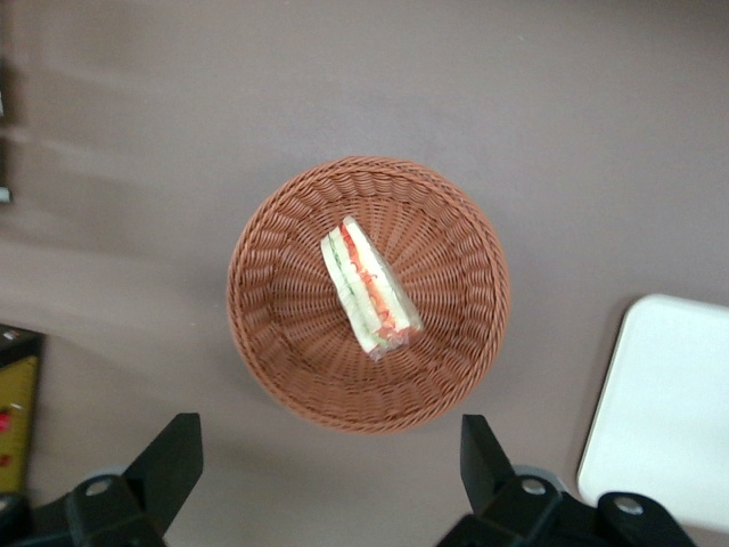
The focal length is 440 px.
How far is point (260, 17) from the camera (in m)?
0.471
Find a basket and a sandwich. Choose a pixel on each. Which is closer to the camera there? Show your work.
Basket: pixel (260, 343), depth: about 48.3 cm
Sandwich: pixel (367, 286), depth: about 41.2 cm
Comparison: 41.2 < 48.3
Closer: sandwich
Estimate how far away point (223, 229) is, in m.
0.504
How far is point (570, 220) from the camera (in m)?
0.499
